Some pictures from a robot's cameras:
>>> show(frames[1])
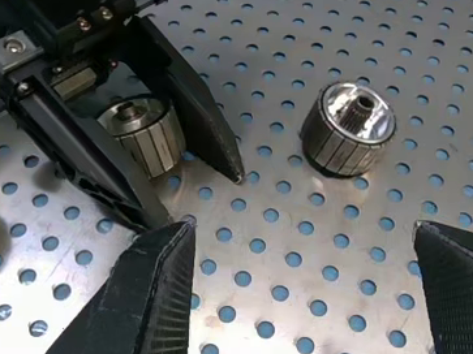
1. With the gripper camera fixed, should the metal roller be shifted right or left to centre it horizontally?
left
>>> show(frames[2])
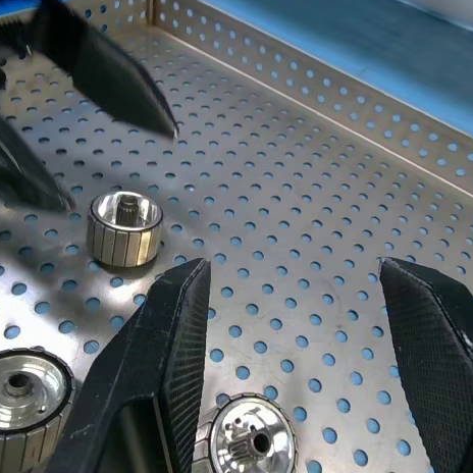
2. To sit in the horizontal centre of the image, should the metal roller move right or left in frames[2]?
right
